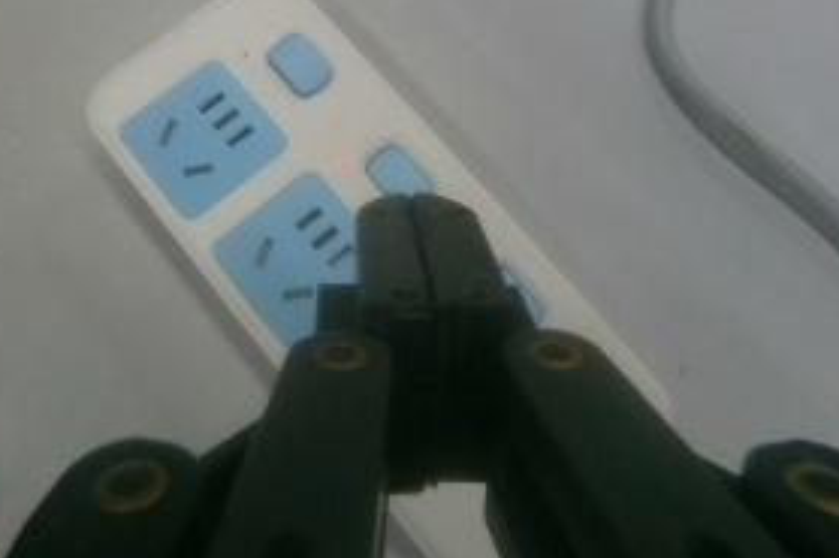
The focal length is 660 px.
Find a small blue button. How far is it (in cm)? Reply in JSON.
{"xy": [297, 58], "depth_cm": 17.9}
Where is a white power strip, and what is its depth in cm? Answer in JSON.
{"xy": [258, 131], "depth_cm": 17.5}
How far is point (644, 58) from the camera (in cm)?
21.2
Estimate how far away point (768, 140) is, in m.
0.204
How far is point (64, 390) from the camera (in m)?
0.186
